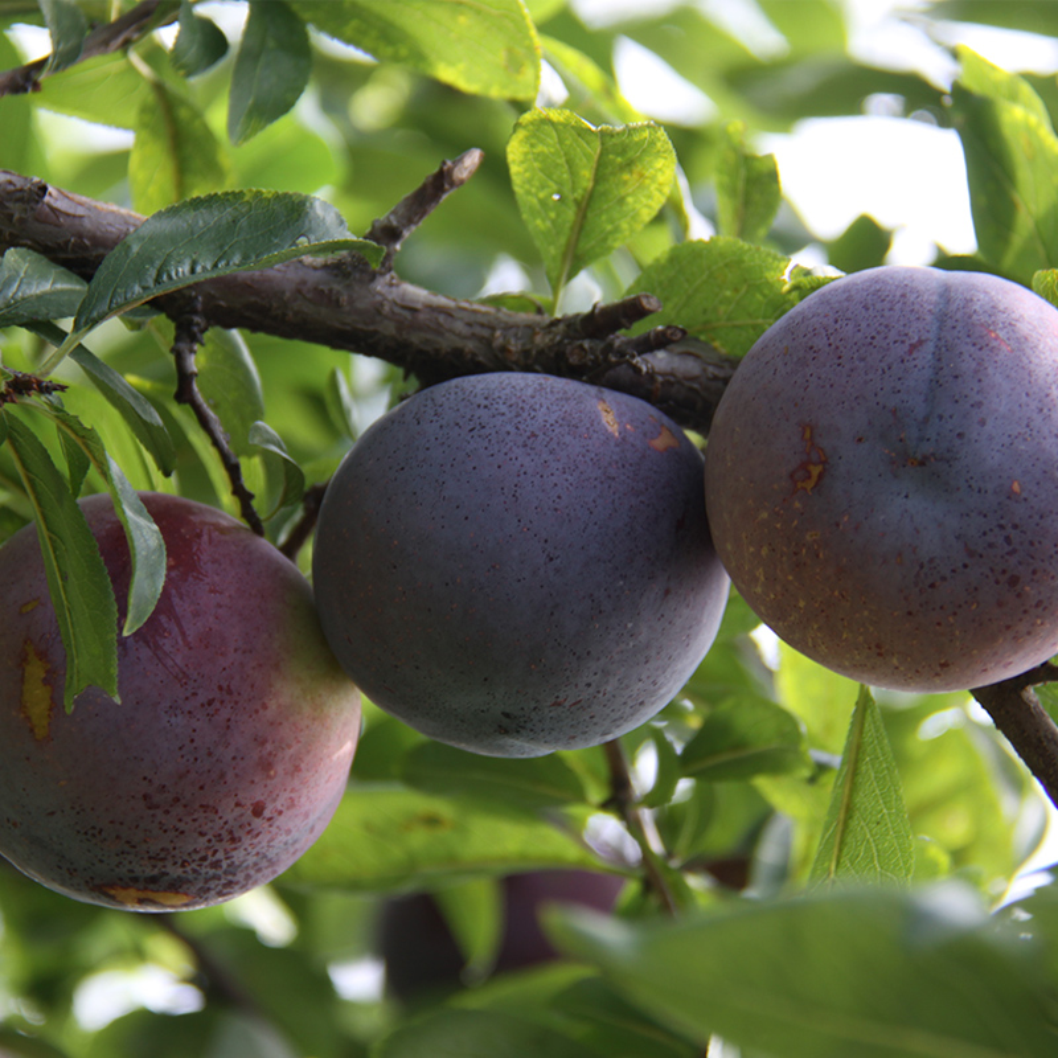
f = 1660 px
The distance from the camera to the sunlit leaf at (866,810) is 24cm.
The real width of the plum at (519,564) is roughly 5cm.
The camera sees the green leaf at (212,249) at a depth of 21cm.
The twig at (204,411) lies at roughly 24cm from the camera.
